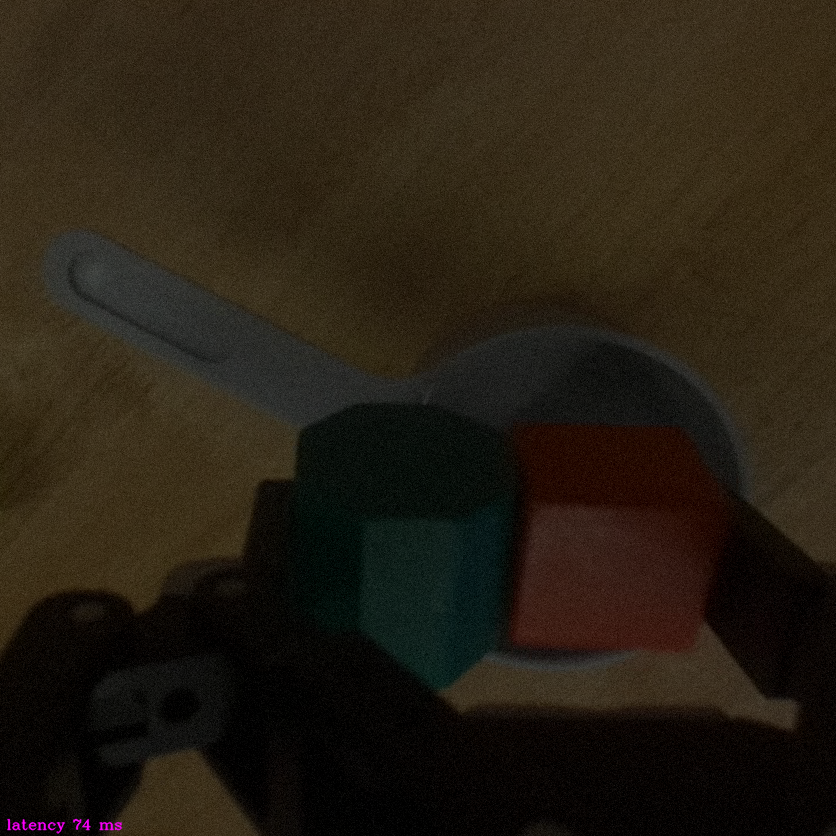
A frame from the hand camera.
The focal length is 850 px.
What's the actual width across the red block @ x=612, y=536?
34 mm
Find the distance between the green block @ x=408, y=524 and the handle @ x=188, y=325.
83 mm
